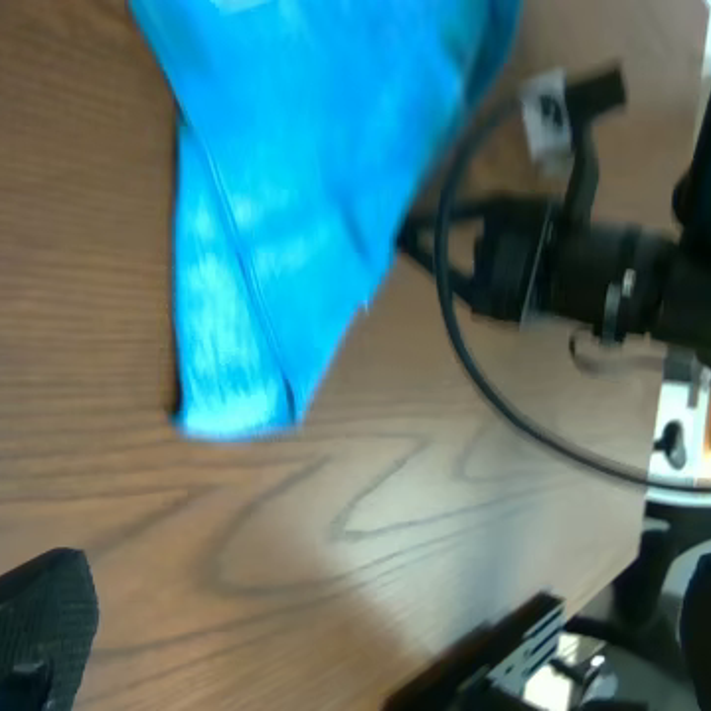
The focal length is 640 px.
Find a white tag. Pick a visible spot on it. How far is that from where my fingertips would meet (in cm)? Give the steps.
Where the fingertips would meet: pixel (374, 584), depth ≈ 9.5 cm
White tag: pixel (546, 119), depth ≈ 32.4 cm
Forward = object depth − fingertip depth = 32.4 − 9.5 = 22.9 cm
Right of the fingertips ≈ 8.5 cm
Down from the fingertips ≈ -15.5 cm
Total distance = √(forward² + right² + down²) = √(22.9² + 8.5² + (-15.5)²) = 28.9 cm
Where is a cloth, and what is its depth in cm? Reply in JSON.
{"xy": [326, 87], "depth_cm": 32.0}
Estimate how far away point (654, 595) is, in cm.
178.4
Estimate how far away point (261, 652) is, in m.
0.352
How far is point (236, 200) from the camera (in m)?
0.290
